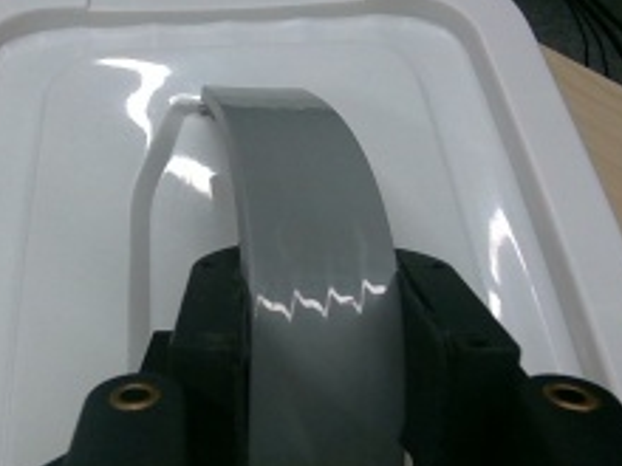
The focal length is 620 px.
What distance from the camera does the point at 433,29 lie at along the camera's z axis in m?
0.23

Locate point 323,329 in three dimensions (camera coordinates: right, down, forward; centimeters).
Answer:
(0.2, 1.4, 9.0)

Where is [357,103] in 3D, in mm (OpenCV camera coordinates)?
(16, -44, 214)

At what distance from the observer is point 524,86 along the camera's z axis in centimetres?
21.5

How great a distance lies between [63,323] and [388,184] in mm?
108

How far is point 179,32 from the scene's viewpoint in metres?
0.22

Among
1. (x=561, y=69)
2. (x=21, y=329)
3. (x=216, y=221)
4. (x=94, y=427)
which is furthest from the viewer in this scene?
(x=561, y=69)

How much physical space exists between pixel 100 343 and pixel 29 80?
100 millimetres

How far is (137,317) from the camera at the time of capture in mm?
171

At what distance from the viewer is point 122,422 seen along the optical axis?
6.4 cm

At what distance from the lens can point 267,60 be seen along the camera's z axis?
0.22m

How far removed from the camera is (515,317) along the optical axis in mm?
180

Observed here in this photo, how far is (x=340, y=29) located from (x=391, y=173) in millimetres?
64

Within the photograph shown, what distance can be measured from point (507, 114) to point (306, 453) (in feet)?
0.52

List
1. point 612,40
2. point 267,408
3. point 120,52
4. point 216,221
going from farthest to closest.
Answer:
point 612,40 > point 120,52 > point 216,221 > point 267,408

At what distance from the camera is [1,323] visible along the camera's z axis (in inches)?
6.53

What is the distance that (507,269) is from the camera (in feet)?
0.62

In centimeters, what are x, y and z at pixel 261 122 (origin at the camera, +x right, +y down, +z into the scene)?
(-1.1, -2.4, 13.3)

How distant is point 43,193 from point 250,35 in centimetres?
9.3

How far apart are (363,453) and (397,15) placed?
0.19 m

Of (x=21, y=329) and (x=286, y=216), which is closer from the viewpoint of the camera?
(x=286, y=216)

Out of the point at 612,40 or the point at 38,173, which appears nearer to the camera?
the point at 38,173

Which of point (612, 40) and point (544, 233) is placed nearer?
point (544, 233)
